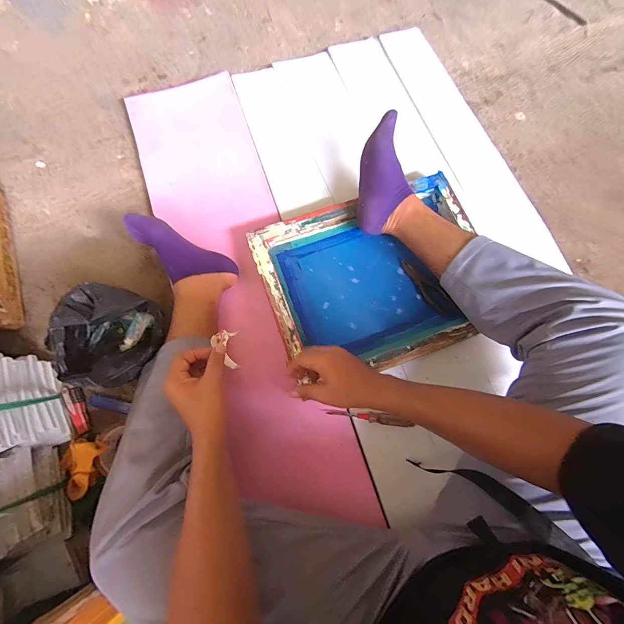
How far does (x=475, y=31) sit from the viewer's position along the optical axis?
0.86 m

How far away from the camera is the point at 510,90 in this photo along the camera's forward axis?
0.82m

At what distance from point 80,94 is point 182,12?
35.8 centimetres

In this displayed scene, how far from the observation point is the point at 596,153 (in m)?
0.76

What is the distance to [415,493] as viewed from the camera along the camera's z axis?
557 mm

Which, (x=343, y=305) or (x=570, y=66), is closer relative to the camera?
(x=343, y=305)

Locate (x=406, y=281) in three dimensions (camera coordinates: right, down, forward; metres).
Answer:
(0.204, -0.065, 0.677)

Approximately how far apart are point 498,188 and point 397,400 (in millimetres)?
658

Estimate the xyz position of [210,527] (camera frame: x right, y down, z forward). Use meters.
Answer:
(-0.116, 0.246, 0.357)

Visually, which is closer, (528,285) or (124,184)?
(528,285)

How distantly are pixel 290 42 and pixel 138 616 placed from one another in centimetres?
119.2

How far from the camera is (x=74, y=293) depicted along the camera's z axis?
1.696ft

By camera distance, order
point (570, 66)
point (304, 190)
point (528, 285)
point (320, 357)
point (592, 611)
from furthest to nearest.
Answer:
point (570, 66), point (304, 190), point (528, 285), point (320, 357), point (592, 611)

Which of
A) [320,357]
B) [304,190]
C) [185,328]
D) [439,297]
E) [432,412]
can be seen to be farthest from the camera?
[304,190]

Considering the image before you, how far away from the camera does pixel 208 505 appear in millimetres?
368

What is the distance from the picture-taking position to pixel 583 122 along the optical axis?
2.585 feet

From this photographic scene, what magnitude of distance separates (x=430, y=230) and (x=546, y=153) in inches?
17.75

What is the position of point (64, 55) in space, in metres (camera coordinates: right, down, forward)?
(-0.635, -0.658, 0.806)

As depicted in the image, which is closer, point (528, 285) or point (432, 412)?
point (432, 412)

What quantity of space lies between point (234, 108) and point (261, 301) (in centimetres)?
49.8

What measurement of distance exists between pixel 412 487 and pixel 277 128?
2.754ft

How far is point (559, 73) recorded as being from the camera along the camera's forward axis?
84.1 cm

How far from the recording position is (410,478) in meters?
0.57
